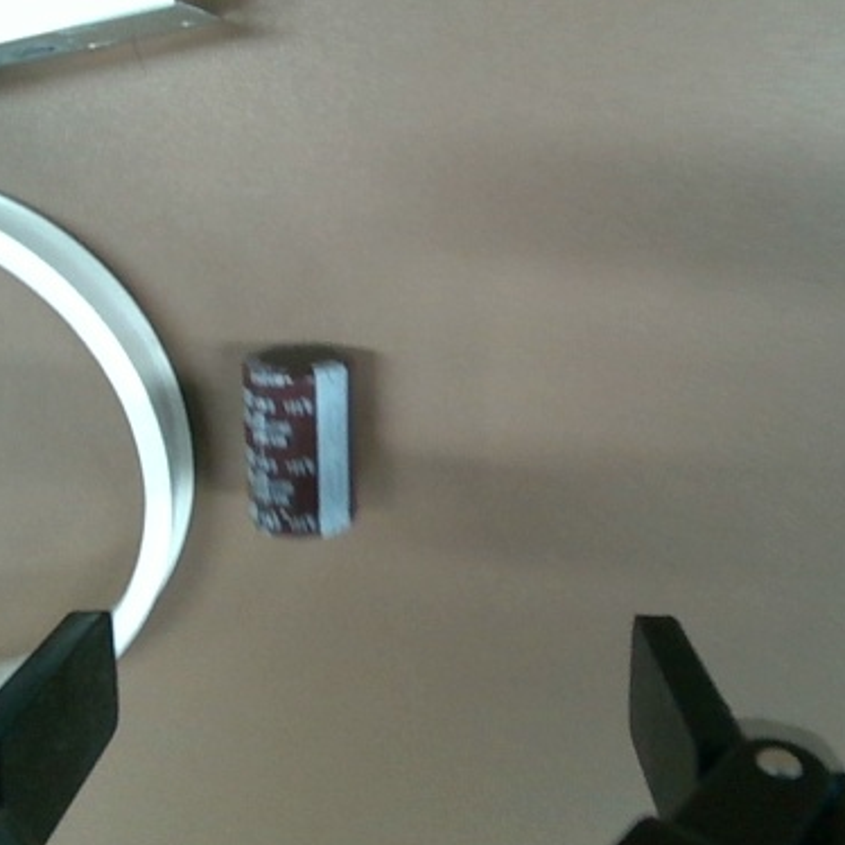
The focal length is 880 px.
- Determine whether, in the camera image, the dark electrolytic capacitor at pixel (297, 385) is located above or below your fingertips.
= above
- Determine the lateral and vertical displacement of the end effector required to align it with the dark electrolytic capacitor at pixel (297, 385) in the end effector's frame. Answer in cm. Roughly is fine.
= 2 left and 4 up
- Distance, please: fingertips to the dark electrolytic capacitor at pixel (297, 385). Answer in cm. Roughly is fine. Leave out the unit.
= 8
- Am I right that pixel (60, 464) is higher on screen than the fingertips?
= yes
